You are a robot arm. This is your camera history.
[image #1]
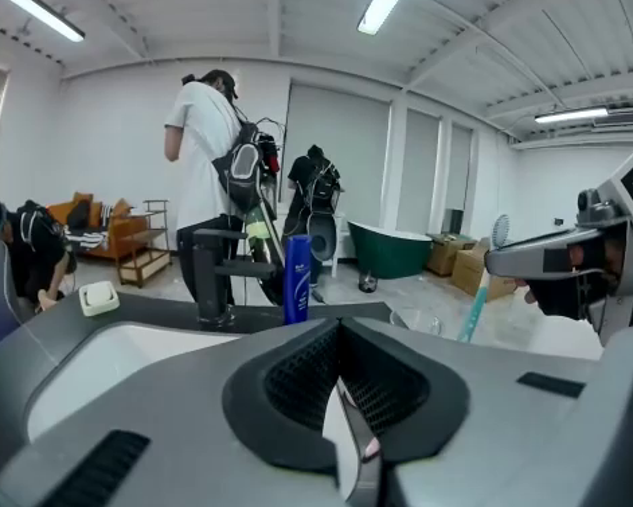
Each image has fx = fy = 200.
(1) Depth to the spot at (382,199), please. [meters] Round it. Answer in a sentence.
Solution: The estimated depth of the spot at (382,199) from the camera is 2.9 metres.
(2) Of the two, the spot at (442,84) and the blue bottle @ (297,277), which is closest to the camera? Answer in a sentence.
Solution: Between the spot at (442,84) and the blue bottle @ (297,277), the one more in the foreground is the blue bottle @ (297,277).
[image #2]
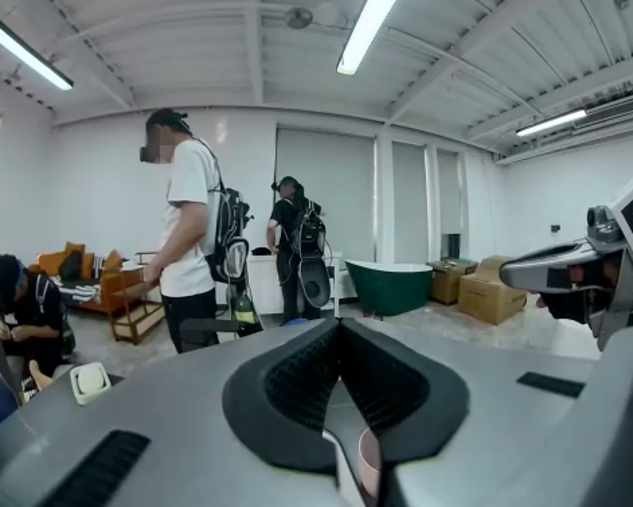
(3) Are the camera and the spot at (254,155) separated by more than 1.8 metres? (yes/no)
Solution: Yes
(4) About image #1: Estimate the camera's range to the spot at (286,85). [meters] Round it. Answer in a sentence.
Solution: The picture puts the spot at (286,85) at a depth of 2.1 metres.
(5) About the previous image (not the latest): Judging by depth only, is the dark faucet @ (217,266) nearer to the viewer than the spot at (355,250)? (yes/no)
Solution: Yes
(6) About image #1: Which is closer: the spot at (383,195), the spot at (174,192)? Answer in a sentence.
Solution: Of the two, the spot at (383,195) and the spot at (174,192), the one nearest the camera is the spot at (174,192).
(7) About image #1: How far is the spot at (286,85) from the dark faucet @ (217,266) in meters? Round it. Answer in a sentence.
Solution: The distance of the spot at (286,85) from the dark faucet @ (217,266) is about 2.9 metres.
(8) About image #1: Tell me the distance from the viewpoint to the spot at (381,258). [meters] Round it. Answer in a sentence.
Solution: Judging by eye, the spot at (381,258) is 2.3 metres from the camera.
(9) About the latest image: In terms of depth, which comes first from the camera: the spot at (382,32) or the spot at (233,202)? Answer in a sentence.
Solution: Of the two, the spot at (382,32) and the spot at (233,202), the one nearest the camera is the spot at (233,202).
